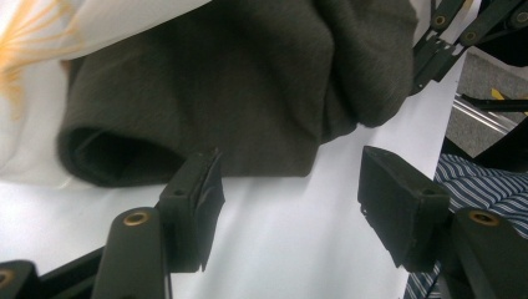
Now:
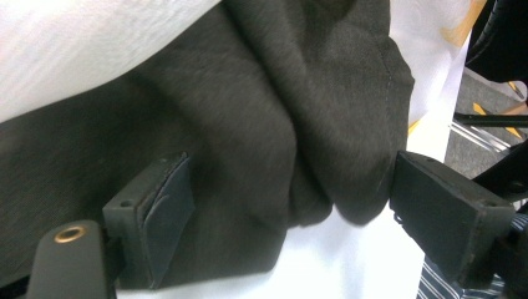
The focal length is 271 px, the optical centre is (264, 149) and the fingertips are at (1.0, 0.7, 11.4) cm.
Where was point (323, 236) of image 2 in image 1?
[351, 149]
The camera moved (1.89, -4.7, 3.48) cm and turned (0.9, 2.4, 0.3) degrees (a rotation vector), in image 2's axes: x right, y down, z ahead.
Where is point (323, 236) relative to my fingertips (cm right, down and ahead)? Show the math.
Same point in image 1: (351, 149)
Lens distortion: small
Without the rotation = (351, 149) rotated by (-0.9, -2.4, -0.3) degrees = (339, 153)
Shift in y = 153 - 236 = -83 px
Pixels from centre = 153 - 149 = 4 px
Depth = (focal length × move down - pixels from centre × move ahead) / shift = (271 × (-4.7) - 4 × 3.48) / (-83) = (-1273.7 - 13.92) / (-83) = -1287.62 / (-83) = 15.5 cm
Right of the camera = (x - centre x) × depth / focal length = (323 - 264) × 15.5 / 271 = 3.4 cm
Down from the camera = (y - centre y) × depth / focal length = (236 - 149) × 15.5 / 271 = 5.0 cm
Offset = (right, down, depth) - fingertips = (3.4, 5.0, 15.5) - (1.0, 0.7, 11.4) = (2.4, 4.3, 4.1) cm
Between the fingers? no
